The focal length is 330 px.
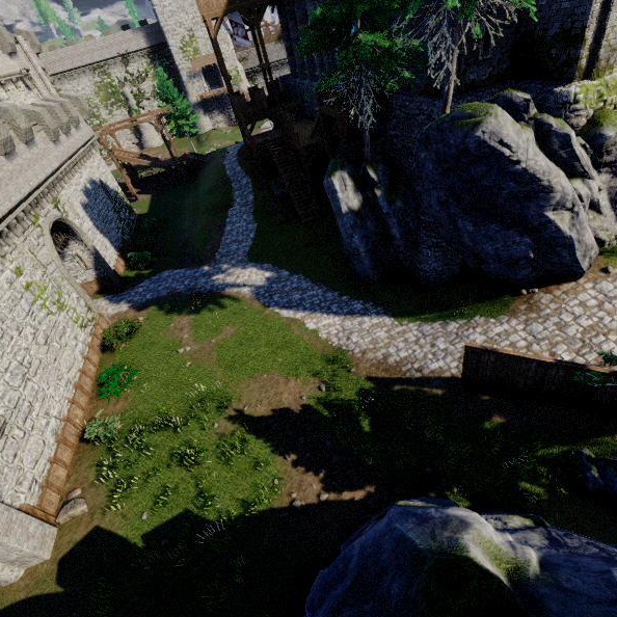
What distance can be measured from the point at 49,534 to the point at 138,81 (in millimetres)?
66231

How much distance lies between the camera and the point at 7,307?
14531 millimetres

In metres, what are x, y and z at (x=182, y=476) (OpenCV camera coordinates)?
(-4.80, 6.37, 12.89)

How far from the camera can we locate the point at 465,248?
46.3 feet

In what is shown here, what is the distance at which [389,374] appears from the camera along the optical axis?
45.2 feet

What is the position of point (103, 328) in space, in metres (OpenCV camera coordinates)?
(-12.82, 1.23, 20.96)

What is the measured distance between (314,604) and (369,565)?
2.11 metres

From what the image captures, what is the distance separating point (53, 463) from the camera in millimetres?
13782

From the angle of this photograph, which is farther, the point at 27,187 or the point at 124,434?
the point at 27,187

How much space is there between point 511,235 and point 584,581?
10125 mm

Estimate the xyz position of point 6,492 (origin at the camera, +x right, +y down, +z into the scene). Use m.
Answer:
(-10.33, 6.30, 11.66)

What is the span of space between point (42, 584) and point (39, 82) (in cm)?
4300

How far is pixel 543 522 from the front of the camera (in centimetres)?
828

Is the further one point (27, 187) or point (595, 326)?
point (27, 187)

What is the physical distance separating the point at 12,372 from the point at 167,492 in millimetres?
8035

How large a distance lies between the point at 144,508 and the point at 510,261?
1632 cm

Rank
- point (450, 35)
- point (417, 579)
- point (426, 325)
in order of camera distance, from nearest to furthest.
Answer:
1. point (417, 579)
2. point (450, 35)
3. point (426, 325)

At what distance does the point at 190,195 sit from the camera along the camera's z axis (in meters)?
36.6

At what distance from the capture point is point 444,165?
1170 cm

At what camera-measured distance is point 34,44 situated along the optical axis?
113ft

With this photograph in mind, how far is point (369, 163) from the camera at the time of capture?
16563mm

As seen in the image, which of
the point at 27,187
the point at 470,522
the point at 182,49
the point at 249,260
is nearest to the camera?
the point at 470,522

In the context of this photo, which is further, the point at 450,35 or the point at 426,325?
the point at 426,325
